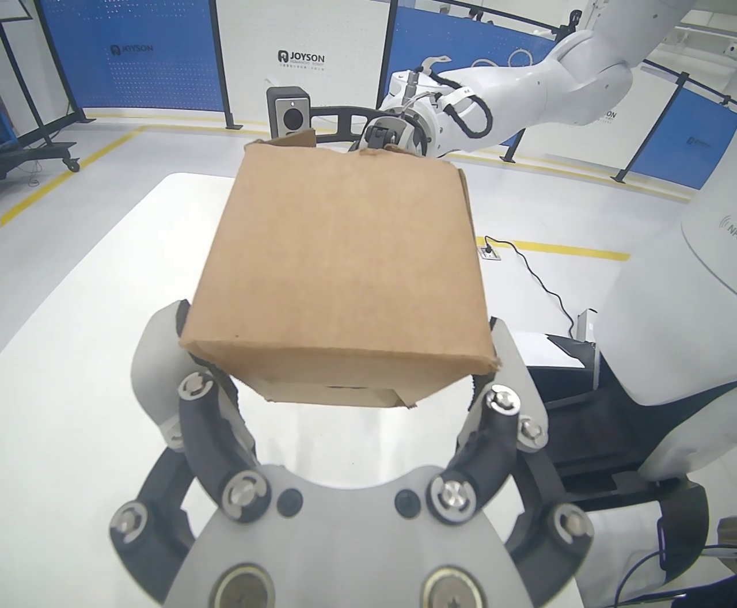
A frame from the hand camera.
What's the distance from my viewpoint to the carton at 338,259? 8.7 centimeters.
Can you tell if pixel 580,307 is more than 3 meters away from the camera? No.
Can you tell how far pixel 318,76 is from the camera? 238.7 centimeters.
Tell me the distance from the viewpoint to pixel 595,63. 29.7 centimeters.
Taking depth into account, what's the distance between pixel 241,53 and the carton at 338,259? 322.5 centimeters.
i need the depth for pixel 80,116 246.5 centimeters.
